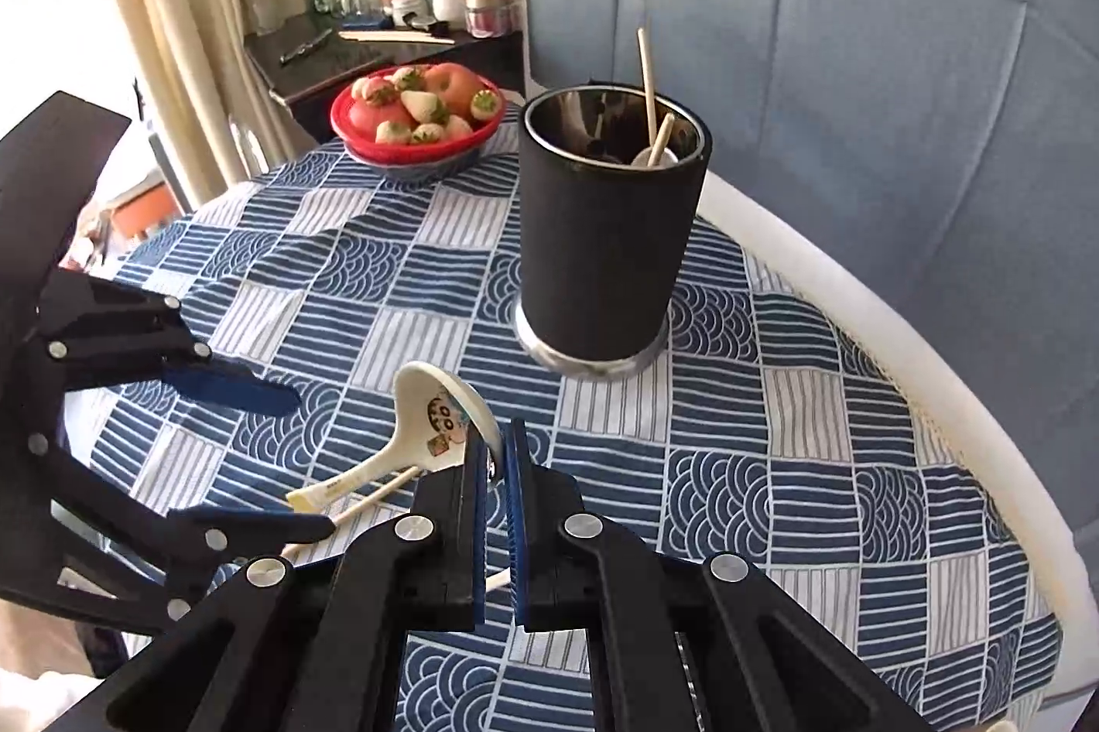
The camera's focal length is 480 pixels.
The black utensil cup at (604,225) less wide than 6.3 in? yes
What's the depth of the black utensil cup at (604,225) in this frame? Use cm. It's 23 cm away.
